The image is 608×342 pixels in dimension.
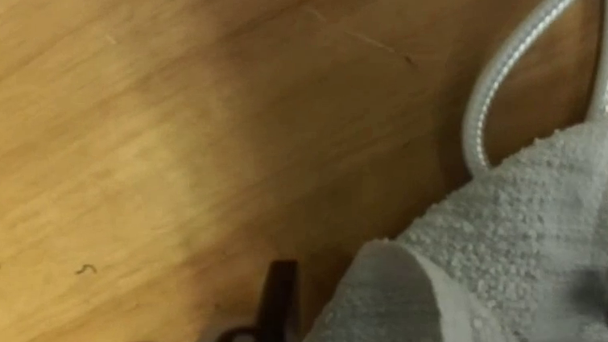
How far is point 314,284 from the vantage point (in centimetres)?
17.2

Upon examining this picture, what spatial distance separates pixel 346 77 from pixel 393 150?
2.4cm

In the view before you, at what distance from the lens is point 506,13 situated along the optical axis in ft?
0.52

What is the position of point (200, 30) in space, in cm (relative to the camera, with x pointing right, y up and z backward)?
(-2.8, 3.8, -16.4)

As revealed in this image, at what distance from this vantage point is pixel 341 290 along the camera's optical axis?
158 mm

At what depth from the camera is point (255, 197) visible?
169 mm

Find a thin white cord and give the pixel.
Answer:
(546, 10)

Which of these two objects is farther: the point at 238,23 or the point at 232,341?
the point at 238,23

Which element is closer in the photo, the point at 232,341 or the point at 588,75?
the point at 232,341

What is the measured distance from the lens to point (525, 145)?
163mm

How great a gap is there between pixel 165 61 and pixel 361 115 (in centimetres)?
5.5

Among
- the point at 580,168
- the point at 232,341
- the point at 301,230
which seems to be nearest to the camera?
the point at 232,341

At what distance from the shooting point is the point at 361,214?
16.8 centimetres

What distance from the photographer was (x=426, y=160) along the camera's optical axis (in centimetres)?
16.5

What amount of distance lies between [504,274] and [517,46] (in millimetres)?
61

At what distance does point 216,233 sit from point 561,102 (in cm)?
10.4

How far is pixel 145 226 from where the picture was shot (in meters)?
0.17

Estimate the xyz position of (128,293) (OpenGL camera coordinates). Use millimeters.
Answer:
(-51, -36, -175)
